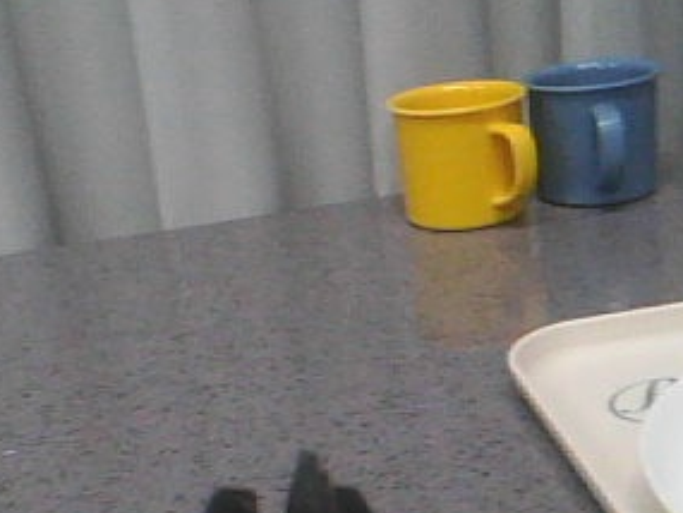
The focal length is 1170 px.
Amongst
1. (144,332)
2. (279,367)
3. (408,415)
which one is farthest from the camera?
(144,332)

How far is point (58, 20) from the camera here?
67.3 cm

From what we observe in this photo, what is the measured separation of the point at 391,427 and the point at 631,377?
91mm

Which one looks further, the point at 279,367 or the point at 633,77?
the point at 633,77

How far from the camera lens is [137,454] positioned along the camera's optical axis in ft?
1.395

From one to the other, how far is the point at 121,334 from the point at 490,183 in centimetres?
21.5

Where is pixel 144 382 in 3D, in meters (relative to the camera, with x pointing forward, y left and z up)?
(0.493, 0.083, -0.053)

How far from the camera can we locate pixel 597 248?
59.0 cm

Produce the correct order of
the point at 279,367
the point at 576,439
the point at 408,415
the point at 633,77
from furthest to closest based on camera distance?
the point at 633,77, the point at 279,367, the point at 408,415, the point at 576,439

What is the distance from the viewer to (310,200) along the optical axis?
0.732m

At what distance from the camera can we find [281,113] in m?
0.714

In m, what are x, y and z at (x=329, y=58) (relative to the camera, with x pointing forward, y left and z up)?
(0.706, 0.007, 0.118)

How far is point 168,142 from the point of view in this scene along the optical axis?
2.275 feet

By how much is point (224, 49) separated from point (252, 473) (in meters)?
0.347

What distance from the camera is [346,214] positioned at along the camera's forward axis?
705 mm

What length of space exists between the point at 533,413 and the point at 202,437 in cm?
12.1

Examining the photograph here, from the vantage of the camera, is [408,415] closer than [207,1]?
Yes

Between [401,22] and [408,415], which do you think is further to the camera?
[401,22]

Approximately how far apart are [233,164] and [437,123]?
142 mm

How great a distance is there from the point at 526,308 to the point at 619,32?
0.266m

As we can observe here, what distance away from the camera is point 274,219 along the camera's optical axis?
0.719 metres

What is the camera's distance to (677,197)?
25.73 inches

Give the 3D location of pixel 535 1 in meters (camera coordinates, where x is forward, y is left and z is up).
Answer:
(0.719, -0.116, 0.153)
